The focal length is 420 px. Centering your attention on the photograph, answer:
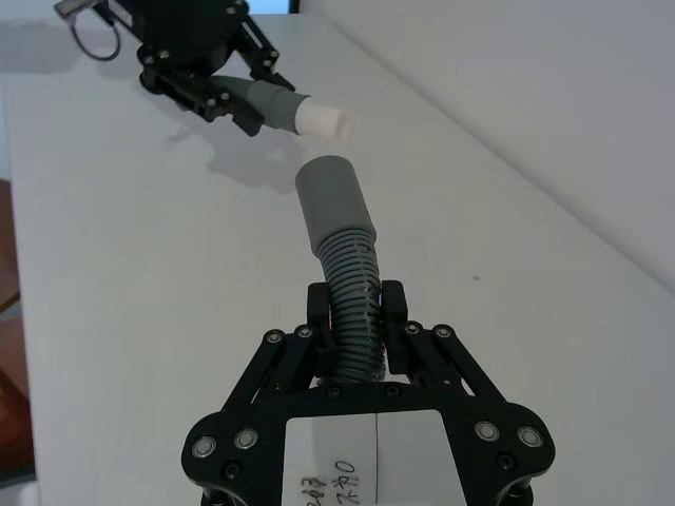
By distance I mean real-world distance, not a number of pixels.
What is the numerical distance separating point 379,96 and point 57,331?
0.419 metres

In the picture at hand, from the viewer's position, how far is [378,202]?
38.8 centimetres

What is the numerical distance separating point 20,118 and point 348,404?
523 millimetres

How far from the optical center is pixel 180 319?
29.8cm

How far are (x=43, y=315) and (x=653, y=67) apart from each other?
1.609 feet

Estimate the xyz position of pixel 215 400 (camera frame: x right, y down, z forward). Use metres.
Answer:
(-0.079, 0.094, 0.263)

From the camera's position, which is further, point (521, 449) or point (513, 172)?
point (513, 172)

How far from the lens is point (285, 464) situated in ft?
0.327

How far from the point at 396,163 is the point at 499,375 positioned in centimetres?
23.5

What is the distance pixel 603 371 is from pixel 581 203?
0.614 ft

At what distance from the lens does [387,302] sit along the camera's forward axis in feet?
0.517

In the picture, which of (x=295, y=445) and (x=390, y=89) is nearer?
(x=295, y=445)

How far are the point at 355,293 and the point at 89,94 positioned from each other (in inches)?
19.43

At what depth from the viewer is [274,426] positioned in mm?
110

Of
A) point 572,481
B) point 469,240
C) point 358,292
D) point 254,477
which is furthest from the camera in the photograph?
point 469,240

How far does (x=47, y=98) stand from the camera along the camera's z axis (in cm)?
47.9

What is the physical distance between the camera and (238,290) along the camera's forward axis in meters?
0.318

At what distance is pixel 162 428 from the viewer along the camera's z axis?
0.813 feet

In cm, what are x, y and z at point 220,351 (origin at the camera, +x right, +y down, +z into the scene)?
(-8.2, 6.8, 28.5)

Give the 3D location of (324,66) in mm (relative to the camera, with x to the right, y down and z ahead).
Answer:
(-21, -252, 559)

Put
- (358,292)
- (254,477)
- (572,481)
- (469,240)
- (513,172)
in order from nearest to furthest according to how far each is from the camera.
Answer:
(254,477) → (358,292) → (572,481) → (469,240) → (513,172)

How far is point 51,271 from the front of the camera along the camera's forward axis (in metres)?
0.319

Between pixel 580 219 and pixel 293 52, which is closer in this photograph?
pixel 580 219
